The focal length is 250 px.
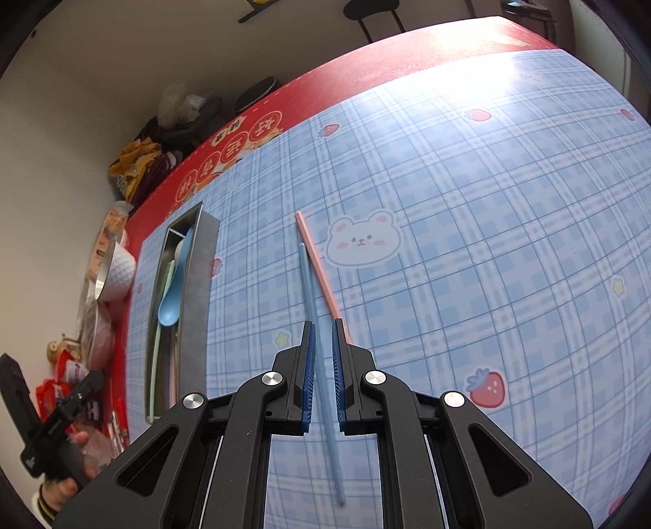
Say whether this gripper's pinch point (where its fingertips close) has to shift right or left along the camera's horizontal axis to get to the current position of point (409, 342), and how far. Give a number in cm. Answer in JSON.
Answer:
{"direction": "right", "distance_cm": 5.8}

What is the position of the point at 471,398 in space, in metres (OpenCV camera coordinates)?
(0.095, 0.081, 0.123)

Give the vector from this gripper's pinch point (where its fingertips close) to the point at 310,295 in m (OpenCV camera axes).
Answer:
(-0.010, -0.016, 0.079)

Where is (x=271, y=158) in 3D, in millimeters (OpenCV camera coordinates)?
(-67, -153, 317)

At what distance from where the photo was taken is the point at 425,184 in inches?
7.52

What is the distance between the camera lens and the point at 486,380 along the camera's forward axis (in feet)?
0.400

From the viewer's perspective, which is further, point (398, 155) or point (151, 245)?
point (151, 245)

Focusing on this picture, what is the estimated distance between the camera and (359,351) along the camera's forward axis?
95mm

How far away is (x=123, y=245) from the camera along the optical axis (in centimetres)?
51.5

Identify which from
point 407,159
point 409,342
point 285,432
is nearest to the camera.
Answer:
point 285,432

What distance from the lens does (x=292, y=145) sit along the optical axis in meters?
0.304

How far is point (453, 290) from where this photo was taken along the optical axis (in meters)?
0.154

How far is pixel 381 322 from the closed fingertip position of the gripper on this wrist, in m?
0.060

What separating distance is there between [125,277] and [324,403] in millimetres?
505

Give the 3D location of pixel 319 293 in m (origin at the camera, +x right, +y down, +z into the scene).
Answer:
(-0.002, 0.019, 0.205)

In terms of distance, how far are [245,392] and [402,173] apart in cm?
20.9

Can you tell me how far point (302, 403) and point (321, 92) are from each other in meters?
0.417

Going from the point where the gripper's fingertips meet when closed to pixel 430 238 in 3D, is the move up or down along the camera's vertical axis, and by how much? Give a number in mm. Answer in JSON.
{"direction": "up", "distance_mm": 60}

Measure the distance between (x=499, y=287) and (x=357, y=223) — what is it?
0.126 m

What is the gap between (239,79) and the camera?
0.878 meters

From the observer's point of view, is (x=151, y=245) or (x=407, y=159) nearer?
(x=407, y=159)

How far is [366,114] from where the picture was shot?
25.8 cm

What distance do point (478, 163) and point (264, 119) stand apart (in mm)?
368

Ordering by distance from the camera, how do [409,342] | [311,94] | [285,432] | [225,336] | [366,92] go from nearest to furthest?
[285,432] < [409,342] < [225,336] < [366,92] < [311,94]

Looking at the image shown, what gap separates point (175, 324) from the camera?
285 millimetres

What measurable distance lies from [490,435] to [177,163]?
3.371ft

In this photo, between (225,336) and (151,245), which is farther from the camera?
(151,245)
